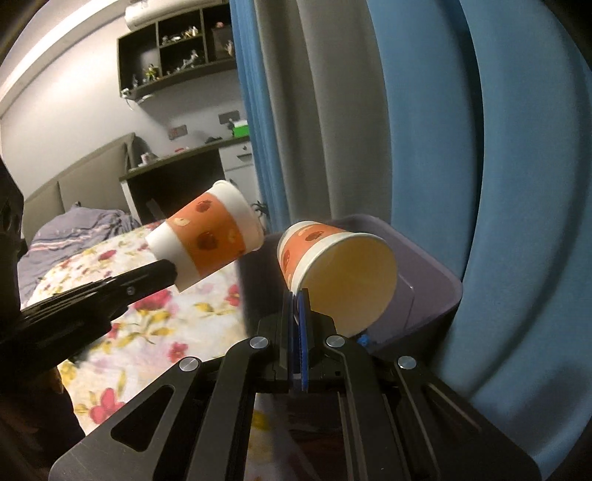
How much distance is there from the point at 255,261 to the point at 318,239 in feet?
0.706

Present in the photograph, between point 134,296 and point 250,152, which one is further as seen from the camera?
point 250,152

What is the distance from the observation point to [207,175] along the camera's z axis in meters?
1.423

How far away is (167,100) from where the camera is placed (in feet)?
4.674

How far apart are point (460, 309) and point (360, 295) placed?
123 mm

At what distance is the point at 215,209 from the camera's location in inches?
6.24

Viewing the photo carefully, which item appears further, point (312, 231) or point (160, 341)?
point (160, 341)

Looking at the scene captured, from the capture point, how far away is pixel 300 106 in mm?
359

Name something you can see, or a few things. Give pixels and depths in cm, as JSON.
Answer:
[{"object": "desk", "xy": [185, 174], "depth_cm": 145.2}, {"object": "grey trash bin", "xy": [429, 270], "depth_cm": 24.5}]

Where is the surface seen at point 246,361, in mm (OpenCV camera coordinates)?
(-16, 39, 67)

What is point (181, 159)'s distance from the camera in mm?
1396

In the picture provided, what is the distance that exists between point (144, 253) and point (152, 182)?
1335 millimetres

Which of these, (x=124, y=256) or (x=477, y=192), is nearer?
(x=477, y=192)

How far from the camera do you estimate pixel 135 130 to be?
1443 mm

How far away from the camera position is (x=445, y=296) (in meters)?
0.216

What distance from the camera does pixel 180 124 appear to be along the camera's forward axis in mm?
1566

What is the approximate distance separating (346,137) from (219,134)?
68.63 inches

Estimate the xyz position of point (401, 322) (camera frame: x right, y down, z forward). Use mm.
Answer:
(170, 128, 320)
